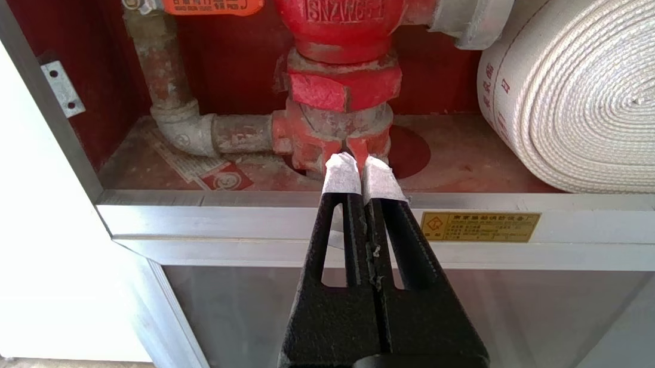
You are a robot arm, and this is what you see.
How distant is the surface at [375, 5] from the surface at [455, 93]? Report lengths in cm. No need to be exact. Roughly 21 centimetres.
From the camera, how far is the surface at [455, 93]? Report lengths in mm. Roughly 433 millimetres.
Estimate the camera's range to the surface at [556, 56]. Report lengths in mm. Roughly 270 millimetres.
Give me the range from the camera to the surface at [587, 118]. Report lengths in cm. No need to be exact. Roughly 30 centimetres.
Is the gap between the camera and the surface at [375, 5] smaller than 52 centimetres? Yes.
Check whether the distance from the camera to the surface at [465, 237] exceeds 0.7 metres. No.
